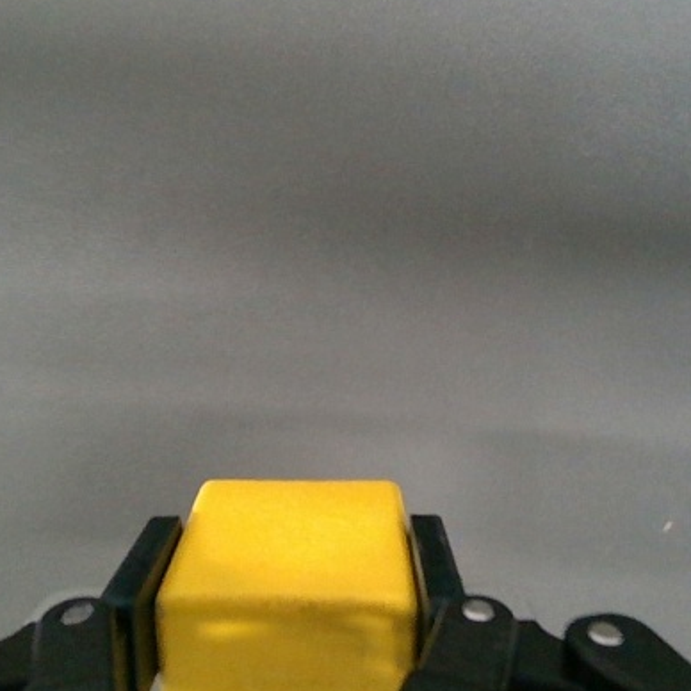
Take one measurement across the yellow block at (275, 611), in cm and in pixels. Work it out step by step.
Physical size ≈ 4.6 cm
Edge pixels: (157, 611), (415, 611)
Size in pixels = 415 − 157 = 258 px
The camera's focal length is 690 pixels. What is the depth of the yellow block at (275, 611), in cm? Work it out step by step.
Depth = focal length × physical size / size in pixels = 690 × 4.6 / 258 = 12.3 cm
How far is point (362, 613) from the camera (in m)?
0.122
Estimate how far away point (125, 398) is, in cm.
33.0
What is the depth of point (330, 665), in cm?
12.4
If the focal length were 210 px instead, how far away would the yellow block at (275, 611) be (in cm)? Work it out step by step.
Depth = focal length × physical size / size in pixels = 210 × 4.6 / 258 = 3.7 cm
